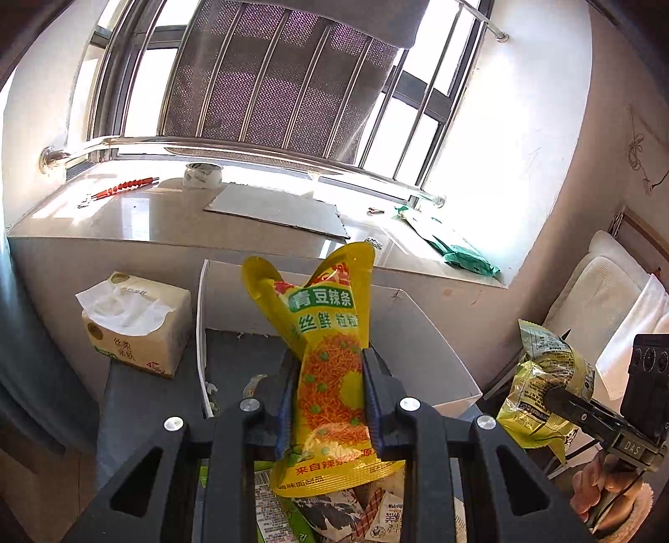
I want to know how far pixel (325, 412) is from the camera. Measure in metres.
about 0.088m
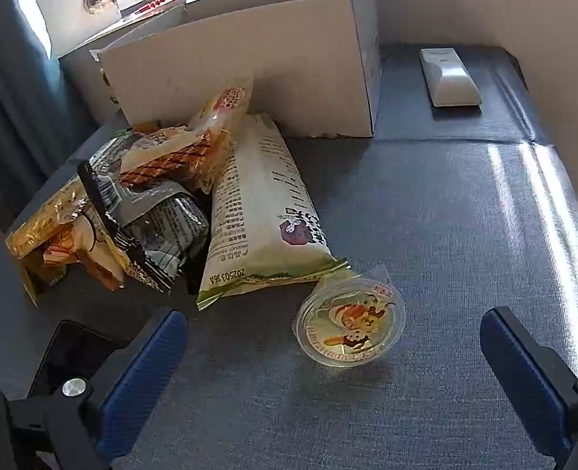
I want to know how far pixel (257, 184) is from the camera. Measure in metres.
about 0.200m
